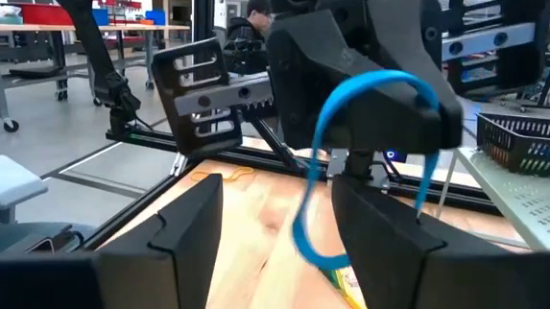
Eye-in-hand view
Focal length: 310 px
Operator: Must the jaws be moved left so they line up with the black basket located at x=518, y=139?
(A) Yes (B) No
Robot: (B)
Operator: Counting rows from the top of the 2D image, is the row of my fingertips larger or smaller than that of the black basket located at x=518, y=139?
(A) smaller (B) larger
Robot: (B)
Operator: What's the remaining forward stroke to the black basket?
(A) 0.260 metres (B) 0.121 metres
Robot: (A)
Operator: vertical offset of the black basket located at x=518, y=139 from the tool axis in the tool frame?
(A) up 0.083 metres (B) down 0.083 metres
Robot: (B)
